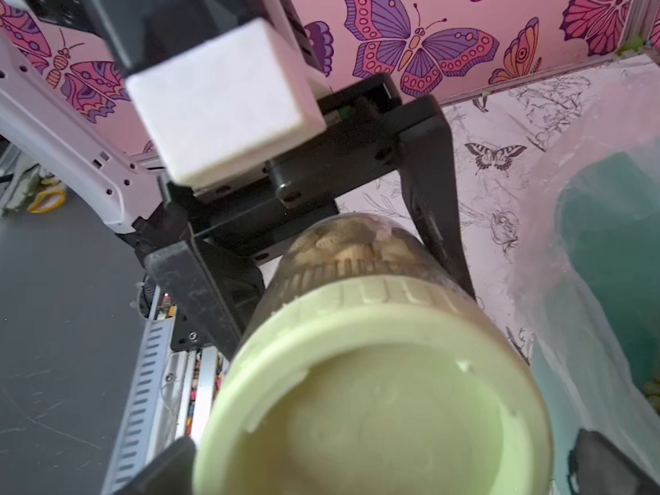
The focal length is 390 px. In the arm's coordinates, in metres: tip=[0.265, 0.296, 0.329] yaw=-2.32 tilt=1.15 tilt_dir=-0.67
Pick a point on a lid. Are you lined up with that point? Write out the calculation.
Lid: at (370, 455)
Spot straight below the gripper: (388, 459)
Gap right in the picture ≈ -0.003 m
Gap up in the picture ≈ -0.001 m
Picture right, in the arm's axes = (cos(yaw), sin(yaw)) = (cos(-2.32), sin(-2.32)) = (-0.681, -0.732)
Picture up, in the arm's axes = (-sin(yaw), cos(yaw)) = (0.732, -0.681)
Move = gap right × picture right + gap up × picture up = -0.003 × (-0.681, -0.732) + (-0.001) × (0.732, -0.681) = (0.001, 0.003) m
New position = tip + move = (0.265, 0.296) + (0.001, 0.003) = (0.266, 0.299) m
Distance to move = √(0.001² + 0.003²) = 0.003 m
Lined up (within 0.02 m)? 0.003 < 0.02, so yes
